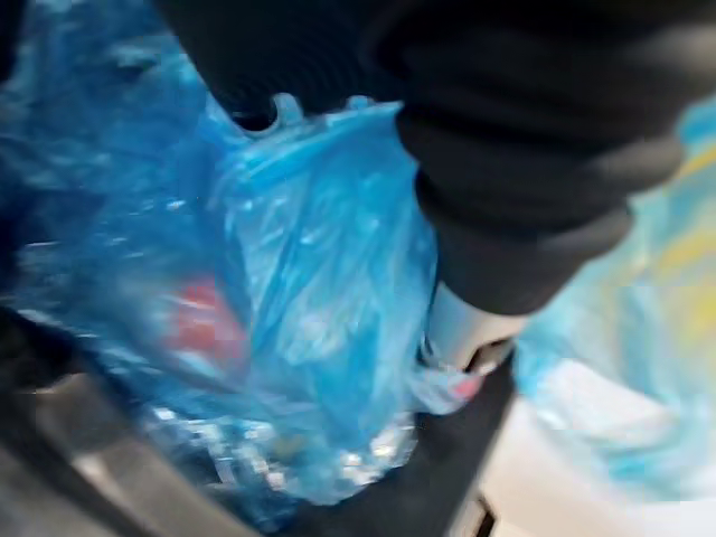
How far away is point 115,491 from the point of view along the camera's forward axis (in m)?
0.122

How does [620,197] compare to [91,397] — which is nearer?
[620,197]

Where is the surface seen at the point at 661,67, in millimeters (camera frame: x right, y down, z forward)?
(34, -24, 39)

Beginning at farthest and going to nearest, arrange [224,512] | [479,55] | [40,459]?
[224,512]
[40,459]
[479,55]

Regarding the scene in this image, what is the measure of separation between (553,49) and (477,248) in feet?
0.104

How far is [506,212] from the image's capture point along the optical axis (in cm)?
5.7

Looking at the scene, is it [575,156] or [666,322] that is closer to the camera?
[575,156]

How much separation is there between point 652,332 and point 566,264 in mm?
134

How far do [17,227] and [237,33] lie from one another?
10.7 cm

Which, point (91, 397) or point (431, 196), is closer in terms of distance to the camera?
point (431, 196)

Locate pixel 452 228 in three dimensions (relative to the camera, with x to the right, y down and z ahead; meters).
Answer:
(0.015, -0.009, 0.060)

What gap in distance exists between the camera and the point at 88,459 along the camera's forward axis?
0.371 ft

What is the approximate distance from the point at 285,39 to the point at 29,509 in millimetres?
150

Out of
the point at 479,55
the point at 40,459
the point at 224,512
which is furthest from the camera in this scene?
the point at 224,512

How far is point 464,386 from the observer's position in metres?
0.129

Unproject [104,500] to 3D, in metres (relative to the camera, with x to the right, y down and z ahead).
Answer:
(-0.095, 0.080, 0.120)

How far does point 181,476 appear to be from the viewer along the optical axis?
129 millimetres

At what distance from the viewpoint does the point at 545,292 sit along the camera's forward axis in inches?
2.84

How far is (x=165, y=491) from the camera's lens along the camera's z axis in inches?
5.21

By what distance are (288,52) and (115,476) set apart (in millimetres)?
147

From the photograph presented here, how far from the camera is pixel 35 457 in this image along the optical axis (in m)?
0.101

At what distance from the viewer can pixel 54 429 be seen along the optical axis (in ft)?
0.344
